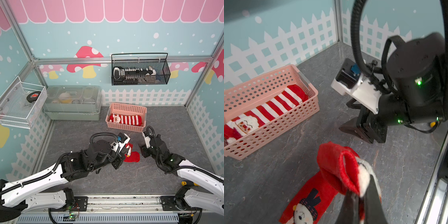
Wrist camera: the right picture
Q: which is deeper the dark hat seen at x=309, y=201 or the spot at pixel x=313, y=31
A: spot at pixel x=313, y=31
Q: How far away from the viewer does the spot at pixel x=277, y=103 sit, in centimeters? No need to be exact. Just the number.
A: 50
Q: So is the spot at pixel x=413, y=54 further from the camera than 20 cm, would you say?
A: No.
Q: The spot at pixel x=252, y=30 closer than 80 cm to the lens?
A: Yes.
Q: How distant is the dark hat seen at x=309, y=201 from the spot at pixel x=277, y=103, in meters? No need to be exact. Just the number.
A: 0.30
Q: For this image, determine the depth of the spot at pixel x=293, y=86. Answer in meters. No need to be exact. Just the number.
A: 0.53
